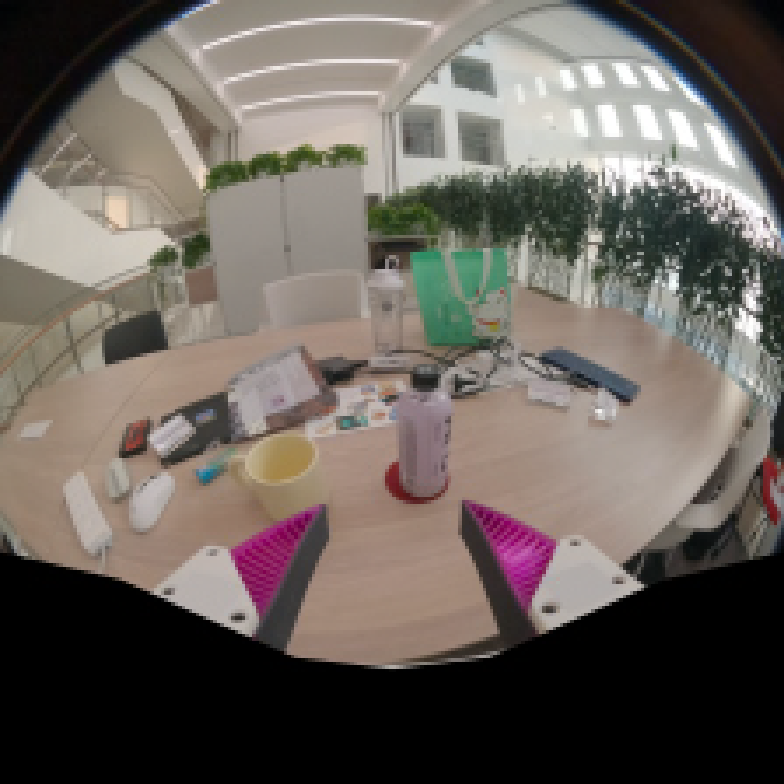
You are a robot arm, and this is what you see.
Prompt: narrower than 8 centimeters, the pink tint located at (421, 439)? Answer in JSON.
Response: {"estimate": true}

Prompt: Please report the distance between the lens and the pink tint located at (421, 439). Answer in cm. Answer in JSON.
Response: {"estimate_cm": 31.7}

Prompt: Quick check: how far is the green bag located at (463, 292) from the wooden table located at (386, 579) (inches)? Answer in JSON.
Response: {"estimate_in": 26.9}

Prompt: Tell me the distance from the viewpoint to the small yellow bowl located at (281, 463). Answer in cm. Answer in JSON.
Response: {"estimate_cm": 39.4}

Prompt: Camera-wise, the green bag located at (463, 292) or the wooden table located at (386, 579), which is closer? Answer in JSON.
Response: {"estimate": "wooden table"}

